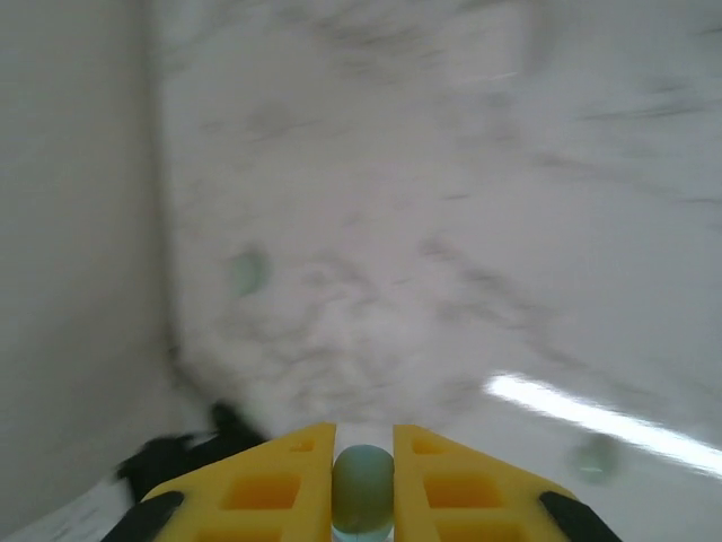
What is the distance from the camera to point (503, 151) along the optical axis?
10.12 inches

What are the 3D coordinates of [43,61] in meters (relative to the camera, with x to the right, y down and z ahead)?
(-0.453, -0.304, 0.630)

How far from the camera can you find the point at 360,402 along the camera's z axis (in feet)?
1.29

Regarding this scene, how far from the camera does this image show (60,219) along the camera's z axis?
0.67 meters

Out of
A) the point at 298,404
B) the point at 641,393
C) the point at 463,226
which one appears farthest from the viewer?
the point at 298,404

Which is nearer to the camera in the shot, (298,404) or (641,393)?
(641,393)

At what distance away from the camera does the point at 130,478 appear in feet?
1.59

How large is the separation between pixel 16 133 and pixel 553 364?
742mm

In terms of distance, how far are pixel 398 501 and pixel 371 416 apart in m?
0.33

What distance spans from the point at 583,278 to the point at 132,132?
0.73 meters

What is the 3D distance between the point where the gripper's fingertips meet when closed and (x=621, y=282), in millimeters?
181

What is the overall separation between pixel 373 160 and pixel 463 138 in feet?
0.27

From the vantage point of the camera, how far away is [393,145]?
32.3 centimetres

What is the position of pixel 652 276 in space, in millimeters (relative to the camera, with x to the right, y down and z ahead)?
(137, 1, 207)

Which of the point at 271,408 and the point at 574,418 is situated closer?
the point at 574,418

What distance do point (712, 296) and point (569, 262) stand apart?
0.208ft

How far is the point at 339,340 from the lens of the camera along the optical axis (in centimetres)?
40.8

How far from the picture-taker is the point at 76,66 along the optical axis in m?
0.66

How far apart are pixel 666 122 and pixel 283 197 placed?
1.078 feet

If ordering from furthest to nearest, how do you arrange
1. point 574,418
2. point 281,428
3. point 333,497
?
1. point 281,428
2. point 574,418
3. point 333,497

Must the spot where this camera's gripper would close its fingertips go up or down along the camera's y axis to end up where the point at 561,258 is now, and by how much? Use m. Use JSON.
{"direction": "up", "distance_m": 0.044}

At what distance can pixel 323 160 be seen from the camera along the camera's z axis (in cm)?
38.9

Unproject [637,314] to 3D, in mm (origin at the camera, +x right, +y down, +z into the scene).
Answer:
(134, 19, 214)

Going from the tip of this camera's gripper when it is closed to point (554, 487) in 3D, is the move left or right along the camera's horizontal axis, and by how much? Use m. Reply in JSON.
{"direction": "right", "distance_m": 0.028}

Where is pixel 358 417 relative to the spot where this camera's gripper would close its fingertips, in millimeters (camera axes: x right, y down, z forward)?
(-3, 93, 308)

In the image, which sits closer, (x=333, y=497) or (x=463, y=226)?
(x=333, y=497)

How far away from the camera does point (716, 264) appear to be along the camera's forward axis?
0.19m
